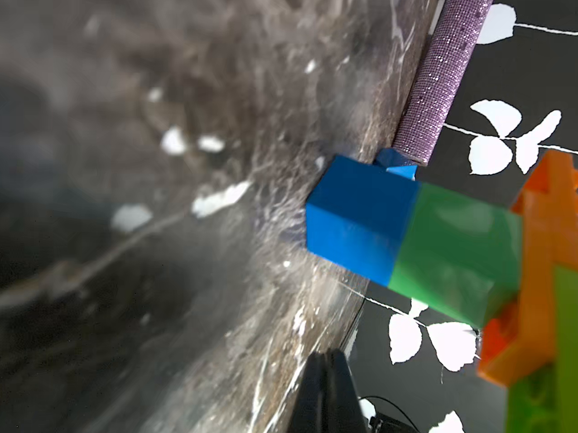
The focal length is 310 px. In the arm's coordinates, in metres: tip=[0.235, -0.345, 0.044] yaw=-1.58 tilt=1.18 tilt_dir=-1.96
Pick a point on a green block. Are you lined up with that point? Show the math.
Green block: at (459, 256)
Spot straight below the gripper: (320, 363)
Offset right in the picture ~ 0.045 m
Offset up in the picture ~ 0.013 m
Picture right, in the arm's axes = (cos(yaw), sin(yaw)) = (cos(-1.58), sin(-1.58)) = (-0.009, -1.000)
Picture up, in the arm's axes = (-sin(yaw), cos(yaw)) = (1.000, -0.009)
Move = offset right * picture right + offset up * picture up = 0.045 * (-0.009, -1.000) + 0.013 * (1.000, -0.009) = (0.013, -0.045) m
New position = tip + move = (0.235, -0.345) + (0.013, -0.045) = (0.248, -0.390) m
Distance to move = sqrt(0.013**2 + (-0.045)**2) = 0.047 m
Lined up (within 0.02 m)? 0.047 >= 0.02, so no
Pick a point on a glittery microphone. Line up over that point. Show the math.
Glittery microphone: at (441, 66)
Spot straight below the gripper: (320, 363)
Offset right in the picture ~ 0.261 m
Offset up in the picture ~ -0.026 m (measured in the arm's xy plane; from this camera angle, the point appears above the landing spot)
Picture right, in the arm's axes = (cos(yaw), sin(yaw)) = (cos(-1.58), sin(-1.58)) = (-0.009, -1.000)
Picture up, in the arm's axes = (-sin(yaw), cos(yaw)) = (1.000, -0.009)
Move = offset right * picture right + offset up * picture up = 0.261 * (-0.009, -1.000) + (-0.026) * (1.000, -0.009) = (-0.028, -0.261) m
New position = tip + move = (0.235, -0.345) + (-0.028, -0.261) = (0.207, -0.606) m
Distance to move = sqrt((-0.028)**2 + (-0.261)**2) = 0.262 m
Lined up to begin with (within 0.02 m)? 0.262 >= 0.02, so no
